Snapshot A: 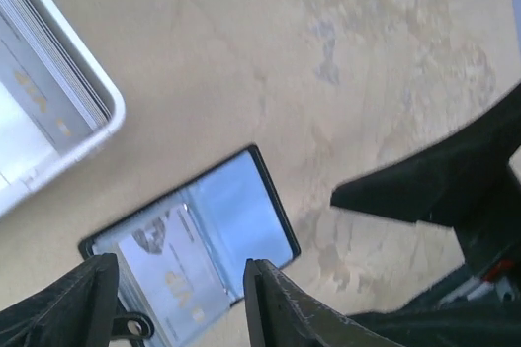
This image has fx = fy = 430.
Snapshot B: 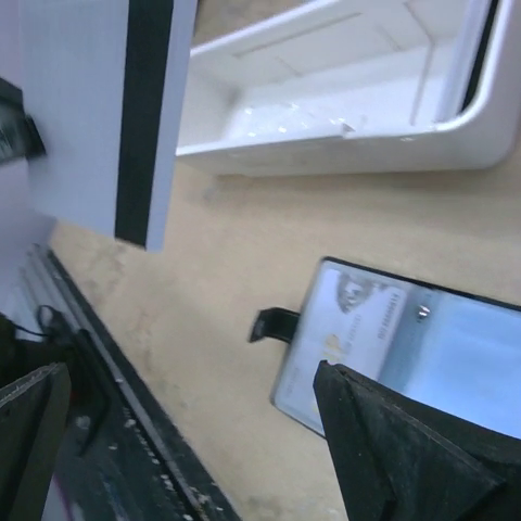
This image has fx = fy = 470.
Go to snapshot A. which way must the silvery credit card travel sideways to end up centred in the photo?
right

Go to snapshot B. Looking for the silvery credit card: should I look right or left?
right

